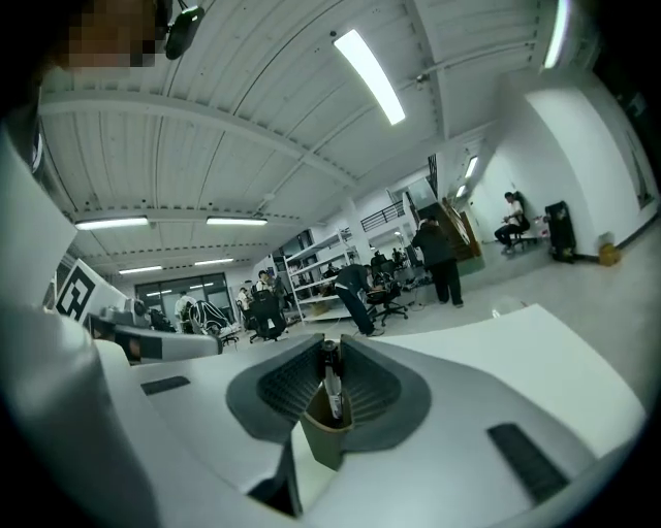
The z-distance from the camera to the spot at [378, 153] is 2.5 m.
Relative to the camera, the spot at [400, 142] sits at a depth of 2.2 m.
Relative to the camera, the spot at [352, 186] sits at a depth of 3.1 m.
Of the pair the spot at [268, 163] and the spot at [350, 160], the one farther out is the spot at [350, 160].
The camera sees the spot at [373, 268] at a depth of 2.8 m.
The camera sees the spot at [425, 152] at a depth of 2.3 m.
